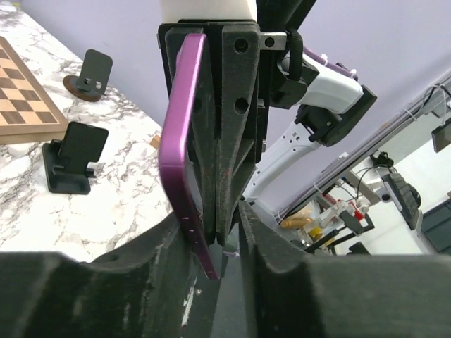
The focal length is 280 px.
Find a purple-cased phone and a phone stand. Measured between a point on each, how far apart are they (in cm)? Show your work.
Purple-cased phone: at (173, 160), depth: about 7.8 cm
Phone stand: at (68, 156), depth: about 46.7 cm
Offset across the image: about 25.8 cm
Depth offset = 46.7 - 7.8 = 38.9 cm
Straight-line distance = sqrt(offset across the image^2 + depth offset^2) = sqrt(25.8^2 + 38.9^2) = 46.7 cm
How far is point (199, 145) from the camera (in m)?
0.154
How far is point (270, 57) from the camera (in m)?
0.185
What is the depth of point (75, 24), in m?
0.799
